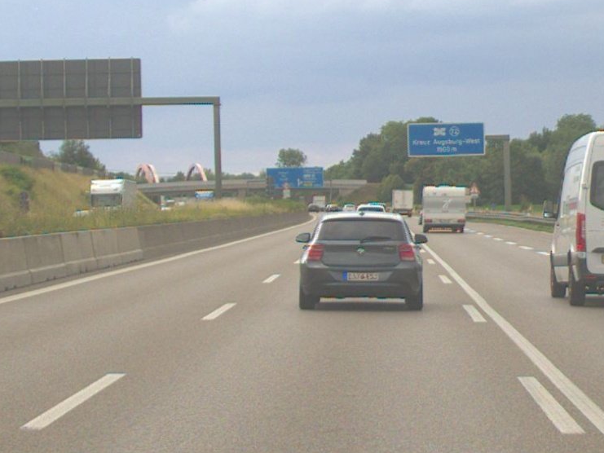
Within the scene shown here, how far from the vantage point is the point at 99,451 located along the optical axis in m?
17.6

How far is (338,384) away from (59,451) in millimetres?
7351

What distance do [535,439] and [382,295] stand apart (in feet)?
62.2

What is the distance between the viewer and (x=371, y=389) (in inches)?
935

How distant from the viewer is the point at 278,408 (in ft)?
70.0

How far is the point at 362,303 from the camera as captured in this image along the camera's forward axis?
38.6m

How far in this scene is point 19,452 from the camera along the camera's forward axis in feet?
57.5

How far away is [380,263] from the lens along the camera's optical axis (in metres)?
37.9

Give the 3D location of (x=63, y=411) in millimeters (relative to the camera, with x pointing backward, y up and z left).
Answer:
(-21088, -1378, 1797)

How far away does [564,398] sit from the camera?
2278 centimetres

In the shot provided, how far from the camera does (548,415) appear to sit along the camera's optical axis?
20.7 meters

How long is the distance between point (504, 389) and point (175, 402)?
331 centimetres

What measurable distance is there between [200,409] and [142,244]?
162 feet

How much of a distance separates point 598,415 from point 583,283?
23.5m

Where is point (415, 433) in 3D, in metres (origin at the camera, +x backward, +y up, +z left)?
(-19.28, -1.42, -0.78)

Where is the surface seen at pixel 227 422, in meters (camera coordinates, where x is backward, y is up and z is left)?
(-20.05, -1.40, 0.53)

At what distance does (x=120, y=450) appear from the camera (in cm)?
1765
